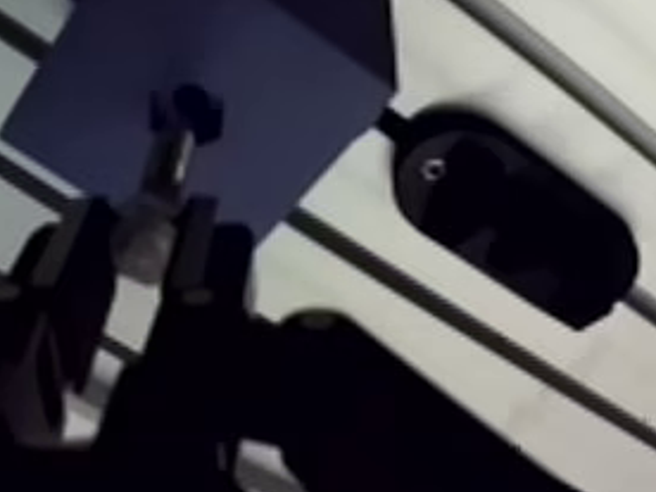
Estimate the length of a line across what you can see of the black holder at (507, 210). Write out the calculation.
Real size ≈ 4.5 cm
Edge pixels: (467, 260), (542, 156)
Size in the image = √((542 − 467)² + (260 − 156)²) = 128 px
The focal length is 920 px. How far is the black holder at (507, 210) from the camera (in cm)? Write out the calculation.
Distance from the camera = focal length × real size / size in the image = 920 × 4.5 / 128 = 32.3 cm
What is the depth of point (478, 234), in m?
0.307
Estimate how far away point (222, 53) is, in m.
0.215
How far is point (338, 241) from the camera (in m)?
0.333
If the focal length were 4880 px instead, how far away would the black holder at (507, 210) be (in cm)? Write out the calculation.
Distance from the camera = focal length × real size / size in the image = 4880 × 4.5 / 128 = 171.6 cm
